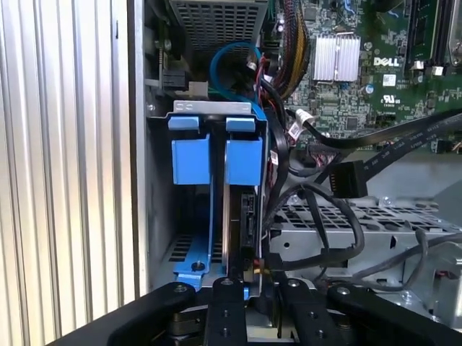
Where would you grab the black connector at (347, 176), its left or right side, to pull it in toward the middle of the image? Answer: left
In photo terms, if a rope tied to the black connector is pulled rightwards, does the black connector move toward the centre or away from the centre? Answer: away from the centre
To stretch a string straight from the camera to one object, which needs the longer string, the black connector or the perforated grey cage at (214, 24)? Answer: the perforated grey cage
